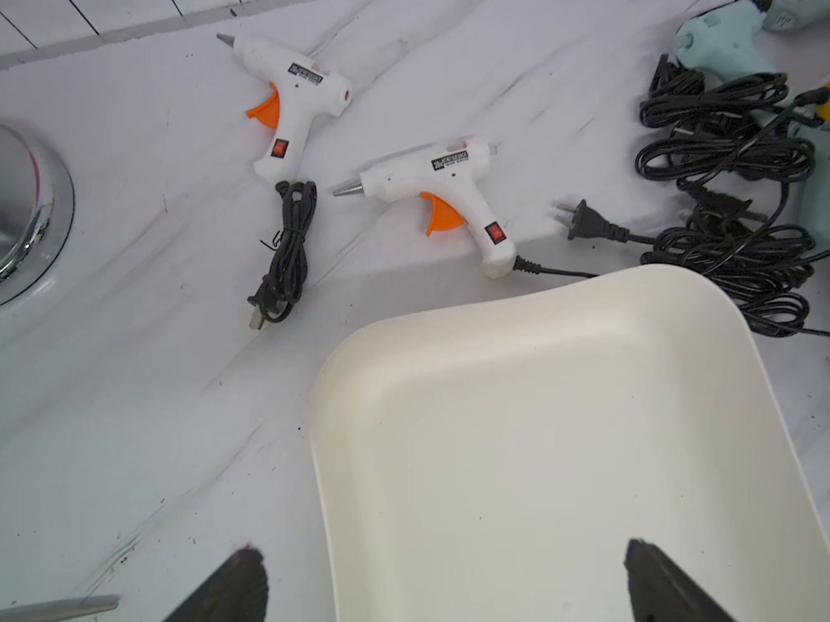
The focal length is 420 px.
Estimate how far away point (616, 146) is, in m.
0.348
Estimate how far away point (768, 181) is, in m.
0.341
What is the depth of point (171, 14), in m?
0.367
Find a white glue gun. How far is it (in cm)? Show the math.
Position in the image: (311, 93)
Edges: (258, 106), (349, 81)
Apparent size = √((349 − 258)² + (106 − 81)²) = 94 px
True size ≈ 7.8 cm
Distance = focal length × true size ÷ apparent size = 420 × 7.8 ÷ 94 = 34.9 cm
